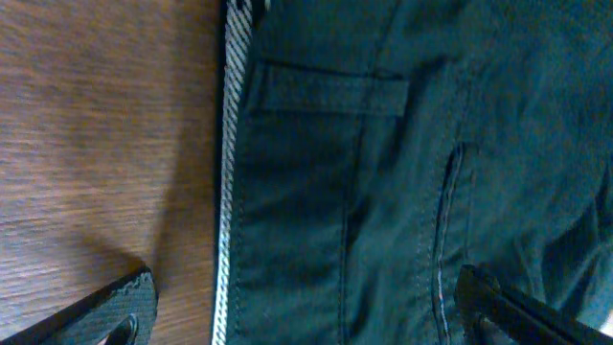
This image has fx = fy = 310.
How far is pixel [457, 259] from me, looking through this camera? 0.183 metres.
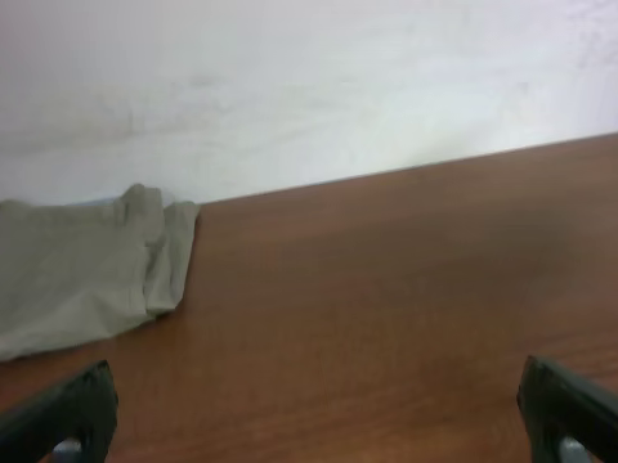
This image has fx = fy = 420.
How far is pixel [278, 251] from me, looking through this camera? 0.484 metres.
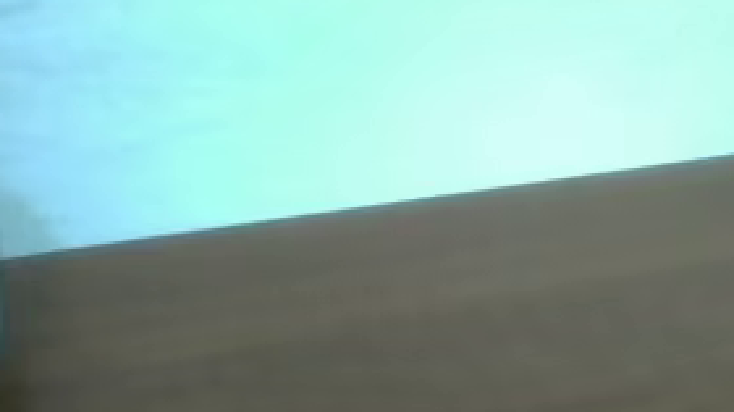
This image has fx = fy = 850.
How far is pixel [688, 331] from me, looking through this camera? 0.506 metres.
